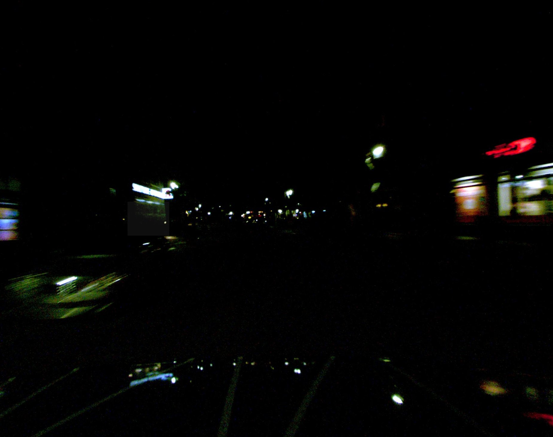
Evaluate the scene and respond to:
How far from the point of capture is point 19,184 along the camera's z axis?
800cm

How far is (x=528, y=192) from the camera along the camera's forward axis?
13.9 meters

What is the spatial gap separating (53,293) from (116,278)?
2.75 ft

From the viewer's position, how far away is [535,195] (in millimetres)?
13622

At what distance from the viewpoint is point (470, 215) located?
640 inches

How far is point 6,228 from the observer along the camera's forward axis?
769 cm

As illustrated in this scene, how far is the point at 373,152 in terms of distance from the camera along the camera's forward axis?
21179 mm

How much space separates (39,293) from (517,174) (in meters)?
10.7

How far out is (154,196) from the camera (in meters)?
21.6

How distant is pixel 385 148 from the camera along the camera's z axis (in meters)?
22.0

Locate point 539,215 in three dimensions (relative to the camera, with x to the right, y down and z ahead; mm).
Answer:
(11151, -149, 13475)

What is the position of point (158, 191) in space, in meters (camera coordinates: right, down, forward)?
(-10.56, -2.41, 23.02)

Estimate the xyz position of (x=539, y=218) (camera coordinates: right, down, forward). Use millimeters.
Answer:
(10770, 10, 13012)

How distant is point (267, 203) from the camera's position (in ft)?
142
